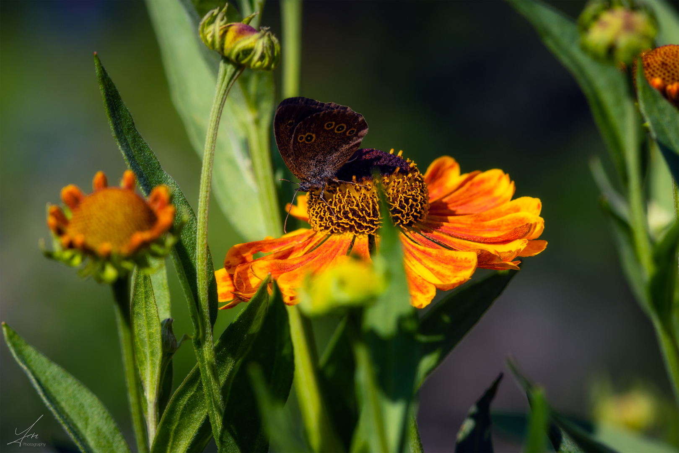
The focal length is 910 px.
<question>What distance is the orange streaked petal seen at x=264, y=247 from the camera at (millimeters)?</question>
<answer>About 174 mm.</answer>
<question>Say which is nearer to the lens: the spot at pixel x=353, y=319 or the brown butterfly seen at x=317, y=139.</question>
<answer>The spot at pixel x=353, y=319.</answer>
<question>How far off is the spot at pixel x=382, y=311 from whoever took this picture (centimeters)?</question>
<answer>About 12.0 cm.</answer>
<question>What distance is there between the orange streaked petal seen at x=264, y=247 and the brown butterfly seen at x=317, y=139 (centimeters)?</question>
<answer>About 2.9 cm.</answer>
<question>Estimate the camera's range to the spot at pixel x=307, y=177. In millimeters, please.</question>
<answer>About 191 mm.</answer>
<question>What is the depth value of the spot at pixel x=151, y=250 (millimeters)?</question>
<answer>About 126 mm.</answer>
